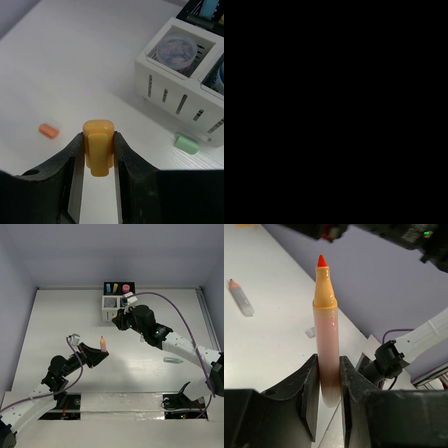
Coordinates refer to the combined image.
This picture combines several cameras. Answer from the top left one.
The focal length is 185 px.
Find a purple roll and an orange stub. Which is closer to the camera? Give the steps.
Purple roll: at (175, 45), depth ≈ 29.4 cm
Orange stub: at (48, 130), depth ≈ 40.1 cm
Comparison: 29.4 < 40.1
Closer: purple roll
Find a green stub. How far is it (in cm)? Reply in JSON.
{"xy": [187, 143], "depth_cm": 33.4}
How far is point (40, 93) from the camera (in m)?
0.460
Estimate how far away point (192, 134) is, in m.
0.358
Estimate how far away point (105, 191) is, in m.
0.349
